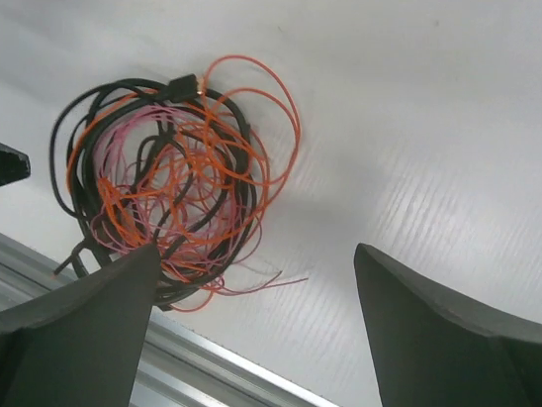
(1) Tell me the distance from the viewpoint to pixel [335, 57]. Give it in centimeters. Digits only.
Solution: 25.9
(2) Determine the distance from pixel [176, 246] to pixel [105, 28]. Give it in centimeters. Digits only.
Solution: 17.0
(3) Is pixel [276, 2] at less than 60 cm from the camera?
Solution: Yes.
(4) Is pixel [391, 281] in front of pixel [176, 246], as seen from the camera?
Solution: Yes.
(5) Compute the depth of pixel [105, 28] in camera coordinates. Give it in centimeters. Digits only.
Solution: 28.4
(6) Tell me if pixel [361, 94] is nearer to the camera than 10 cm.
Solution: No.
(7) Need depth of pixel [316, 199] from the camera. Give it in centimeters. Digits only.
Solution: 26.7
